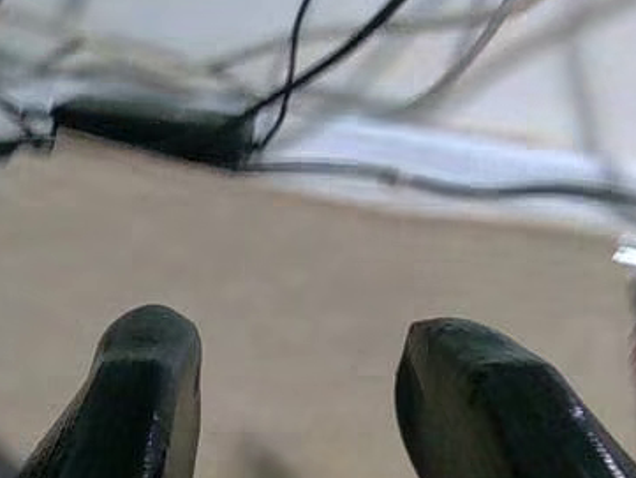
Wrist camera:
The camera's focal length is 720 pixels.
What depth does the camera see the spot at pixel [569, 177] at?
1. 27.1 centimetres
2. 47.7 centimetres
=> 2. 47.7 centimetres
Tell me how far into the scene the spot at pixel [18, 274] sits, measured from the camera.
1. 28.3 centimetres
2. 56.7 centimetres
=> 1. 28.3 centimetres
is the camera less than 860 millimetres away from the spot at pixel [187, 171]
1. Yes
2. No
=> 1. Yes
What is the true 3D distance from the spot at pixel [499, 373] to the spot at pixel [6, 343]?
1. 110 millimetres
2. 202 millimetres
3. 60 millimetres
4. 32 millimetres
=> 2. 202 millimetres
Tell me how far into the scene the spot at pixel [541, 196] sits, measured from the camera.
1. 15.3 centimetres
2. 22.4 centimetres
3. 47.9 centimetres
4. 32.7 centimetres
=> 3. 47.9 centimetres
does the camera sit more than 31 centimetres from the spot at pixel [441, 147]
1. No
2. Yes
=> 2. Yes
